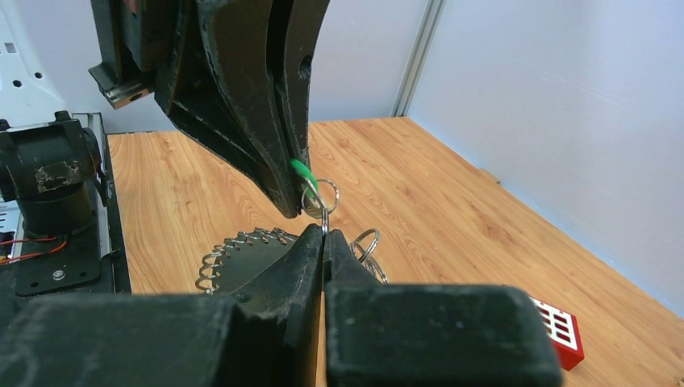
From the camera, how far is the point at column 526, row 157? Approximately 71.0 cm.
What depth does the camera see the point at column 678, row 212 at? Approximately 52.2 cm.
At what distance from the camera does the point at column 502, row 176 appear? Approximately 76.0 cm.
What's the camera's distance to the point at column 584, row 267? Approximately 58.0 cm.
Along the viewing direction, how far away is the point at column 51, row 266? Approximately 37.1 cm.
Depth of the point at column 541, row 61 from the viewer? Approximately 65.7 cm.
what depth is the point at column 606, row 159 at Approximately 58.9 cm.
